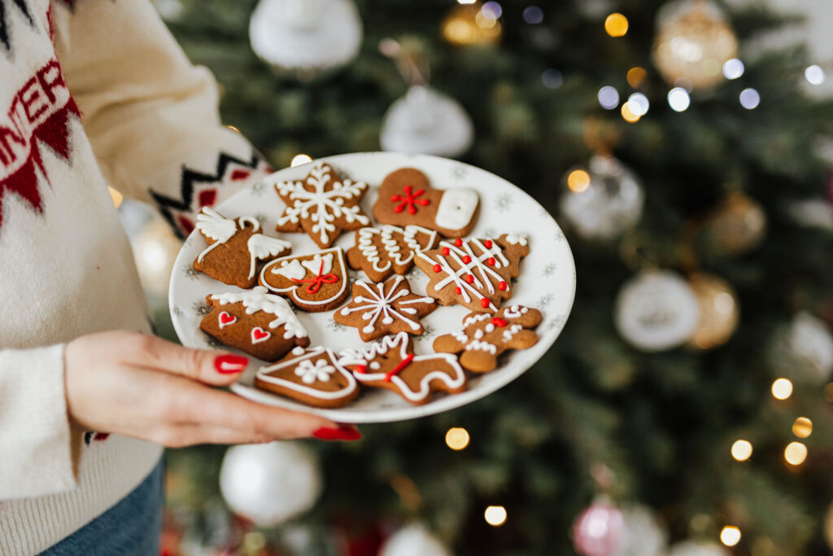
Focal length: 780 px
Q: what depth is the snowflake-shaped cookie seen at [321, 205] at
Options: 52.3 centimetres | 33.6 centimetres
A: 52.3 centimetres
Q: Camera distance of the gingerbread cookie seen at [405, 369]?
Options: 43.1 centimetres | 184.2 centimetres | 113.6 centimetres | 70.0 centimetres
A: 43.1 centimetres
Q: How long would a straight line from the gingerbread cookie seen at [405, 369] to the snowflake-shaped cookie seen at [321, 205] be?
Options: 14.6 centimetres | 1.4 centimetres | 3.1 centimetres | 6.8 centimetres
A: 14.6 centimetres
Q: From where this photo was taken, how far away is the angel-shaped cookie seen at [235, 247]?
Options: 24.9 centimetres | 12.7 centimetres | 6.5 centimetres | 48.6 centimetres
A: 48.6 centimetres
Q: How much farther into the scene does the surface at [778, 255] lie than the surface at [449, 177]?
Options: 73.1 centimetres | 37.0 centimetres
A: 37.0 centimetres
